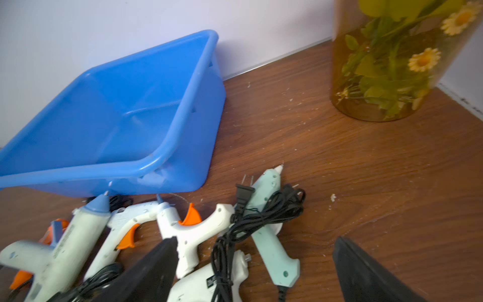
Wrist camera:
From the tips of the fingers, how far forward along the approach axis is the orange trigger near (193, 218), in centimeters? roughly 11.5 cm
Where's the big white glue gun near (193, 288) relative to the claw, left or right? left
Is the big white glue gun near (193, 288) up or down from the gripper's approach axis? down
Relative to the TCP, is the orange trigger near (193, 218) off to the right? no
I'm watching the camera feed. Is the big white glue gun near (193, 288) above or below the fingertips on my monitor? below
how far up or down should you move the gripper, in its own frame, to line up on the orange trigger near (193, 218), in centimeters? 10.0 cm down
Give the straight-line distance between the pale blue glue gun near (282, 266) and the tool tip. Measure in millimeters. roughly 115 mm
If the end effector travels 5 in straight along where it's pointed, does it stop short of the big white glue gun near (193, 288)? no
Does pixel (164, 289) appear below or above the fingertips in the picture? below
